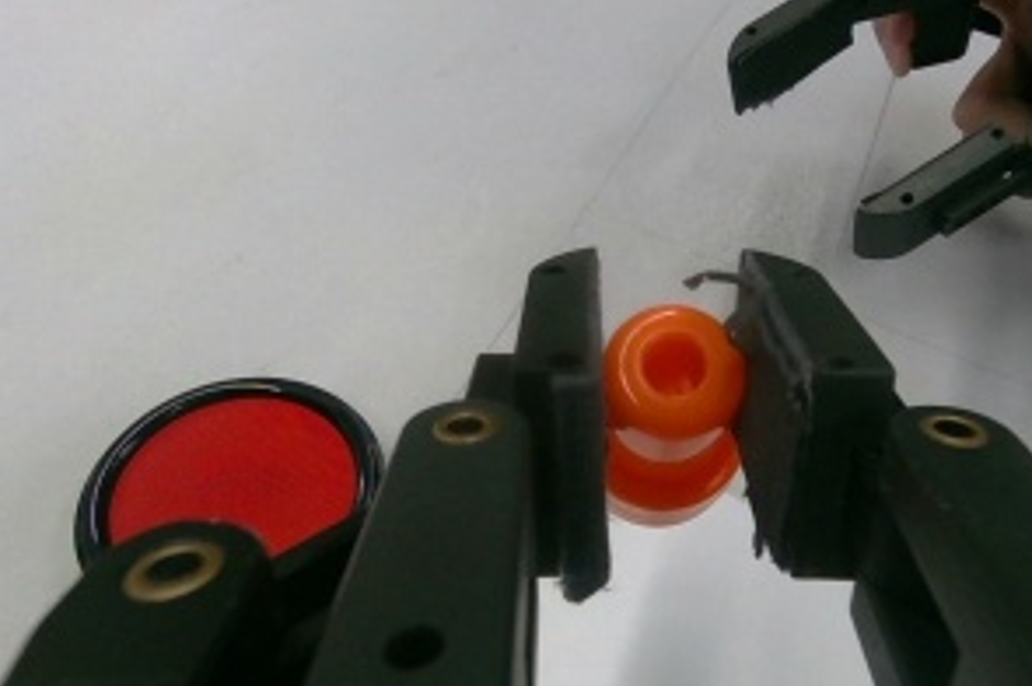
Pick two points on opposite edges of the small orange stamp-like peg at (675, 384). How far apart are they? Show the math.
Real span ≈ 3.4 cm
Edges: (675, 306), (675, 523)
Span in pixels = 523 − 306 = 217 px
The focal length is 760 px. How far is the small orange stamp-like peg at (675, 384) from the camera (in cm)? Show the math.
Distance = focal length × real span ÷ span in pixels = 760 × 3.4 ÷ 217 = 11.9 cm
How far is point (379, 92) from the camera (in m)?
0.301
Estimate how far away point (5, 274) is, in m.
0.222
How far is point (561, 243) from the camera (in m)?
0.267
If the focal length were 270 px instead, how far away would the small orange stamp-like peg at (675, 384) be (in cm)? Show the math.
Distance = focal length × real span ÷ span in pixels = 270 × 3.4 ÷ 217 = 4.2 cm
